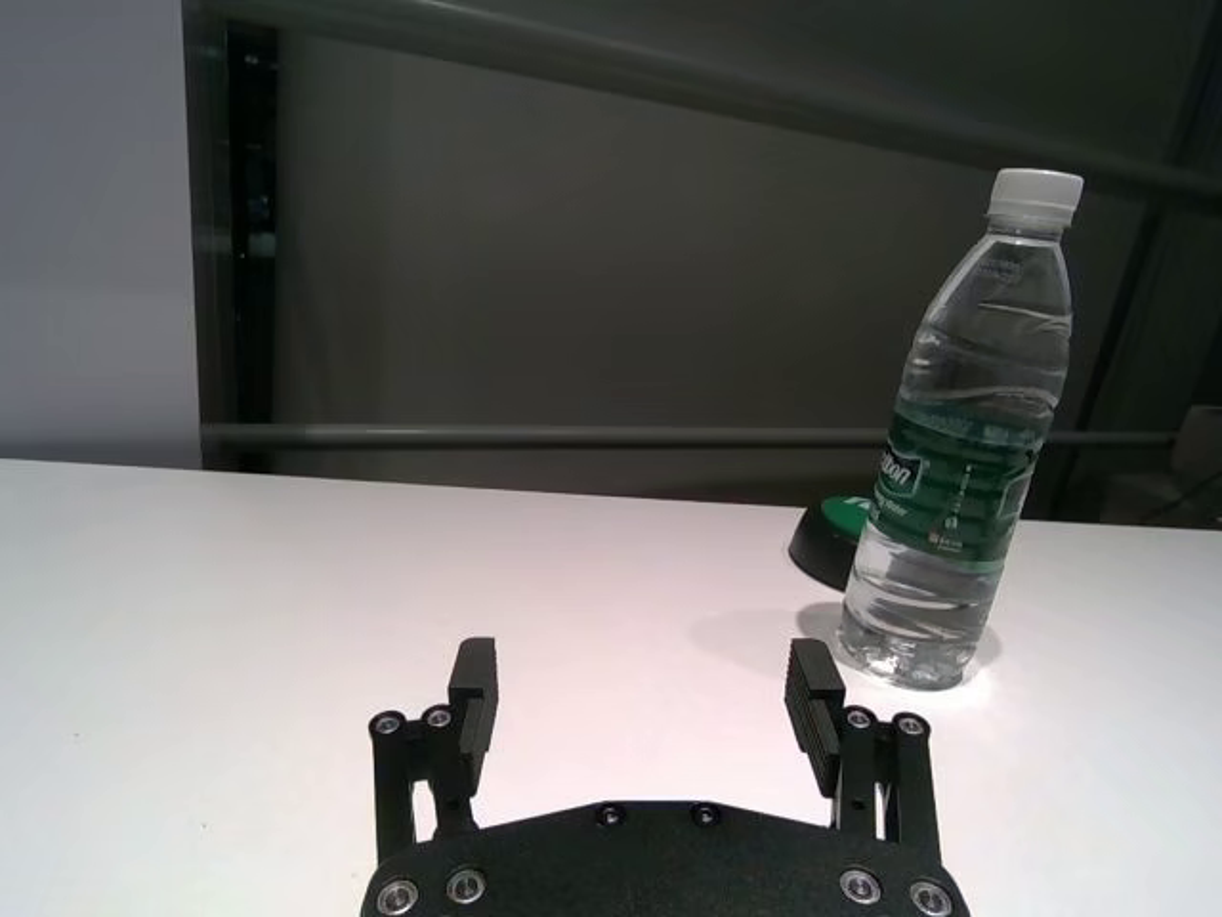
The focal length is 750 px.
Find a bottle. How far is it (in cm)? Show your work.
Position in the image: (986, 363)
Edges: (889, 679), (1047, 172)
Size in the image = √((1047 − 889)² + (679 − 172)²) = 531 px
Real size ≈ 21.1 cm
Distance = focal length × real size / size in the image = 750 × 21.1 / 531 = 29.8 cm
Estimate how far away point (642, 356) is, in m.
0.945
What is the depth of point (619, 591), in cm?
37.5
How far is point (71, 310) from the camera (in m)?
0.410
